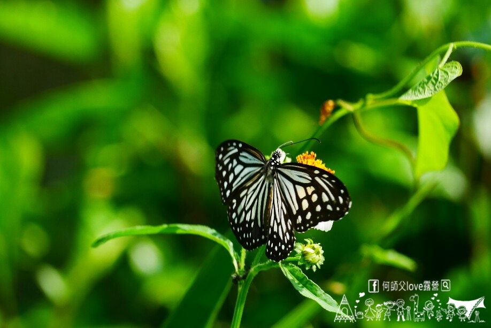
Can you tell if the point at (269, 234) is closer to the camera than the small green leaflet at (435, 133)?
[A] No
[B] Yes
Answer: B
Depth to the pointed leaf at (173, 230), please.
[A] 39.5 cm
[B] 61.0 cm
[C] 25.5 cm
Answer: A
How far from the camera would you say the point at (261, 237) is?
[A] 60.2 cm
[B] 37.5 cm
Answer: B
